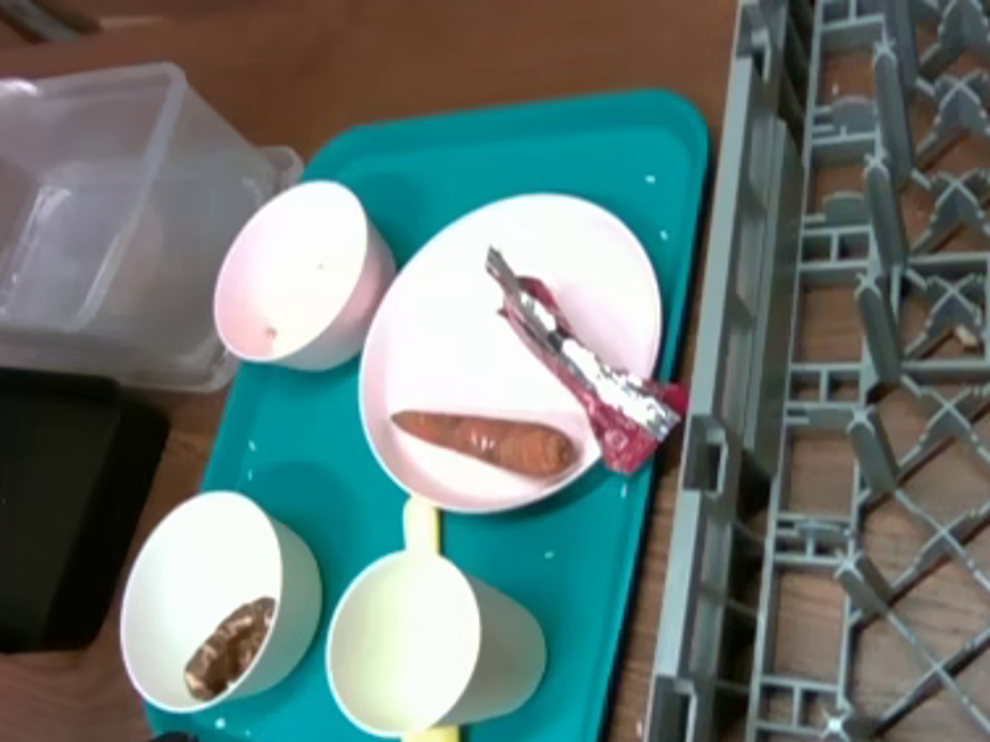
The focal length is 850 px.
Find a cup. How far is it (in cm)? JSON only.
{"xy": [433, 641], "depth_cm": 37.0}
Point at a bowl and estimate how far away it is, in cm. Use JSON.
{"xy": [223, 559], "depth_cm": 50.1}
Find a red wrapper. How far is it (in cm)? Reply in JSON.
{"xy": [632, 405], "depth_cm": 39.9}
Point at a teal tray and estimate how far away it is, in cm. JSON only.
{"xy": [608, 148], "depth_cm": 49.9}
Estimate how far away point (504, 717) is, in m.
0.42
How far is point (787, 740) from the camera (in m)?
0.35
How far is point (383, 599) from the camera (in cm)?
37.1
